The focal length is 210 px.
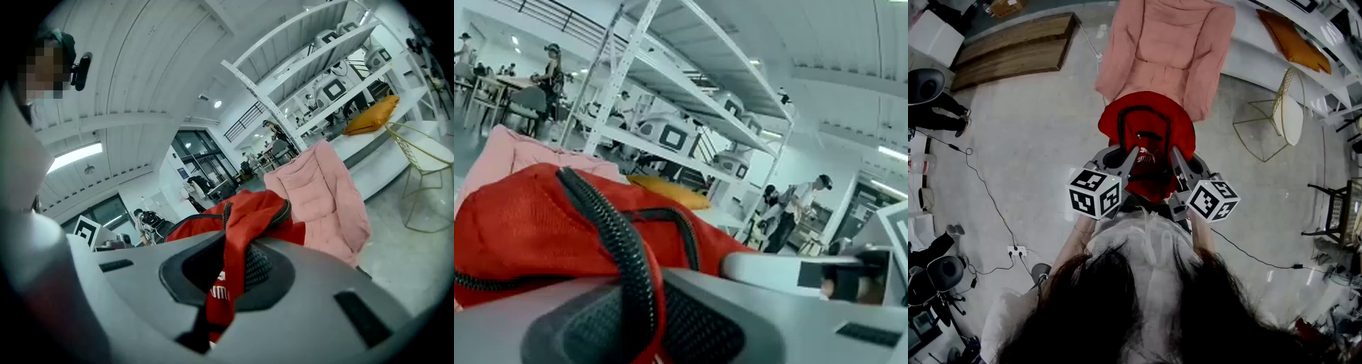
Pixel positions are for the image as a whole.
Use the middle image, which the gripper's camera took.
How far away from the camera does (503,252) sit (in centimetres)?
8.8

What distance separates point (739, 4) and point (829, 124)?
10.555 ft

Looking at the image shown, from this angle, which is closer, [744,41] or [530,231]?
[530,231]

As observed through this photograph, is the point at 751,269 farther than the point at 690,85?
No

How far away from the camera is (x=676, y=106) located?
70.30 inches

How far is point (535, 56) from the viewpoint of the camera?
4.247 meters

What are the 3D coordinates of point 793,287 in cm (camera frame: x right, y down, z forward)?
(7.7, 7.2, 13.1)

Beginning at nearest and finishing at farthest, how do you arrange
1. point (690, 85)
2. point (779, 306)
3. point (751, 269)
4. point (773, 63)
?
1. point (779, 306)
2. point (751, 269)
3. point (690, 85)
4. point (773, 63)

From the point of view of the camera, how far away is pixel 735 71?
1593 mm

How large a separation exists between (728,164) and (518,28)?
625.6 centimetres

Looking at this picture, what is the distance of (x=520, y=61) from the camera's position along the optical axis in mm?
4051

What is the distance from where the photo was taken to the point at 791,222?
3.055m

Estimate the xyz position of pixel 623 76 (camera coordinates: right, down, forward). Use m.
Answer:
(-0.253, -0.494, 0.869)

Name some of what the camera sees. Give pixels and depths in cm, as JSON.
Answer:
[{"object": "seat", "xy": [497, 150], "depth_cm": 63.0}, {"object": "backpack", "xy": [532, 224], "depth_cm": 9.7}]

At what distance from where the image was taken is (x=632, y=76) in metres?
1.415

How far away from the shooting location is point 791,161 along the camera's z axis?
15.939 ft

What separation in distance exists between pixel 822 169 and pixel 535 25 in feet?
26.794

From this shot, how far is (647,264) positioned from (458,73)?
4.690 m
